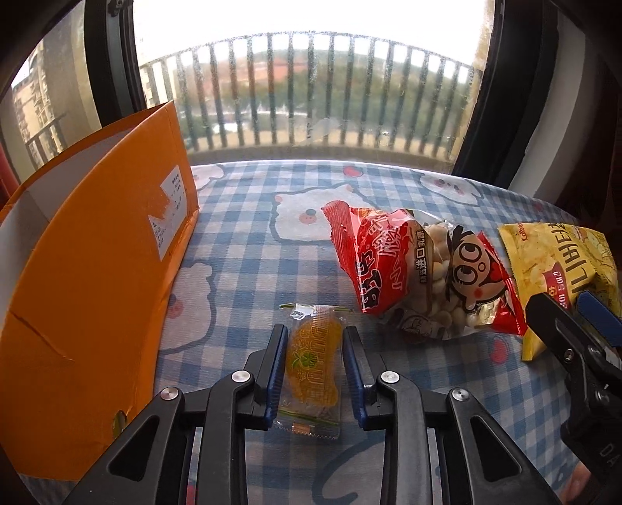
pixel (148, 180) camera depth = 113 mm.
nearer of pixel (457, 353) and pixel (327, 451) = Pixel (327, 451).
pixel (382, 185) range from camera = 250 mm.
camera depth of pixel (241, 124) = 427 mm.
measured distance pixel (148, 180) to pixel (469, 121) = 575 mm.
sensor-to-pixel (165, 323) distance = 146 mm.
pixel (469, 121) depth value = 365 mm.
